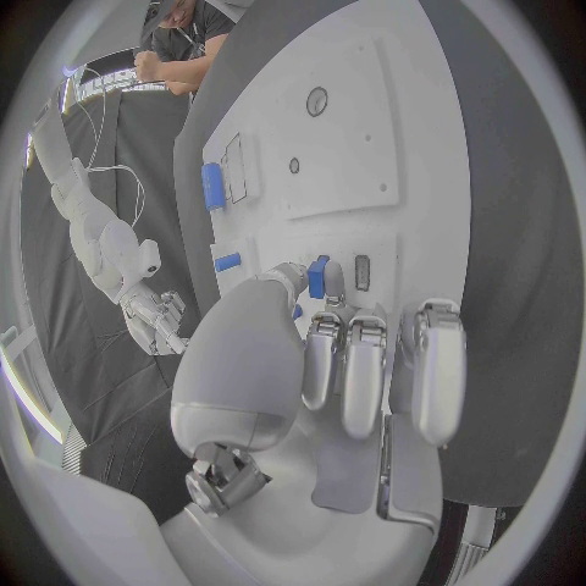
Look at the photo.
Pick the farther one: the surface at column 293, row 181 or the surface at column 225, row 188.
Answer: surface at column 225, row 188
distance from the surface at column 188, row 327 to the surface at column 228, row 182 in millimetres? Just the number.
Answer: 1191
What's the depth to the surface at column 228, row 182 in millimetres? Just the number.
Answer: 213
